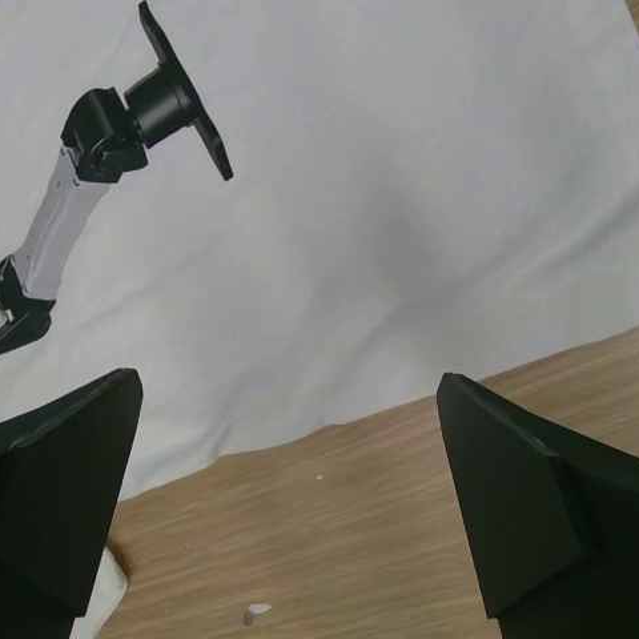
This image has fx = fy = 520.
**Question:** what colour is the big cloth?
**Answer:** the big cloth is white.

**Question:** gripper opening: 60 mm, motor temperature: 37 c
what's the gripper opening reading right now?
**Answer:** the gripper opening reads 60 mm.

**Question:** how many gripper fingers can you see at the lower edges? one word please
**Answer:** two

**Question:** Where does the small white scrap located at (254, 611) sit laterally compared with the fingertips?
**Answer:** 0.9 inches left.

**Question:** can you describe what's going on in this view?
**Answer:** a pale cloth is spread over a wood-grain surface, with a few tiny scraps lying on the bare part. a jointed arm or stand with a flat end piece sits over the cloth at the upper left, and two dark gripper fingers reach in from the lower sides.

